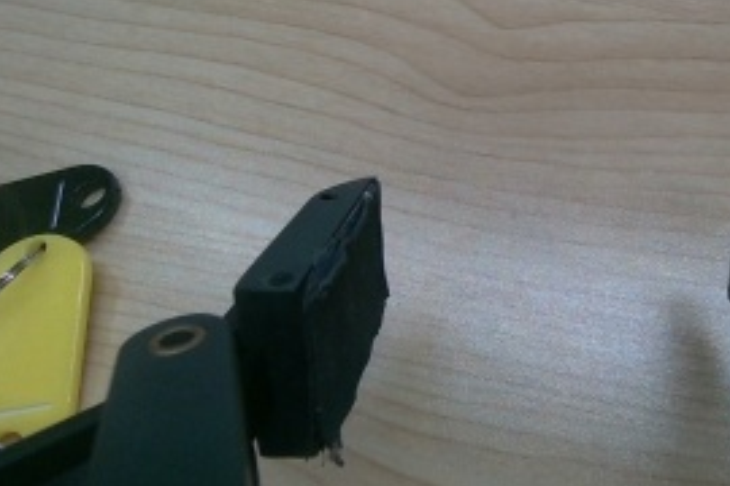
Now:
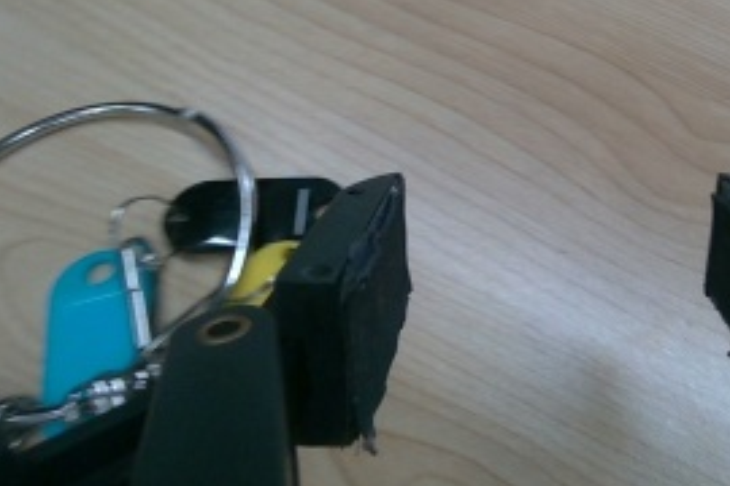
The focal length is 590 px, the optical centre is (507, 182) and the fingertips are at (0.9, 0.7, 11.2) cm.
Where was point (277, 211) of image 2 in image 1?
[33, 211]
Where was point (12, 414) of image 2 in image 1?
out of view
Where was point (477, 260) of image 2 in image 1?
[266, 208]
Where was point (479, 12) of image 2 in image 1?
out of view
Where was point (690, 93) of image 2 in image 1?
out of view
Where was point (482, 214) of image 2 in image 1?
[270, 160]
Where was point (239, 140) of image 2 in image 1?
out of view
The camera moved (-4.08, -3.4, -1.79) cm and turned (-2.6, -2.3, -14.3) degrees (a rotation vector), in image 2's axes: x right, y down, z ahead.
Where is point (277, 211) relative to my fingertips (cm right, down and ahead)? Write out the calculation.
In image 1: (33, 211)
Lens distortion: small
Corrected for the turn = (33, 211) rotated by (2.6, 2.3, 14.3) degrees = (80, 72)
Disparity in x = 80 - 277 = -197 px
Pixels from centre = 80 - 507 = -427 px
Depth = (focal length × move right - pixels from centre × move ahead) / disparity = (590 × (-4.08) - (-427) × (-1.79)) / (-197) = (-2407.2 - 764.33) / (-197) = -3171.53 / (-197) = 16.1 cm
Right of the camera = (x - centre x) × depth / focal length = (277 - 507) × 16.1 / 590 = -6.3 cm
Down from the camera = (y - centre y) × depth / focal length = (211 - 182) × 16.1 / 590 = 0.8 cm
From the fingertips = (right, down, depth) - fingertips = (-6.3, 0.8, 16.1) - (0.9, 0.7, 11.2) = (-7.2, 0.1, 4.9) cm
Between the fingers? no
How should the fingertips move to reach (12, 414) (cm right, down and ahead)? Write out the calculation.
In image 1: out of view, so can't triangulate
Estimated depth ≈ 12.7 cm
Right of the camera = (x - centre x) × depth / focal length = (12 - 507) × 12.7 / 590 = -10.7 cm
Down from the camera = (y - centre y) × depth / focal length = (414 - 182) × 12.7 / 590 = 5.0 cm
From the fingertips = (right, down, depth) - fingertips = (-10.7, 5.0, 12.7) - (0.9, 0.7, 11.2) = (-11.6, 4.3, 1.5) cm
Between the fingers? no
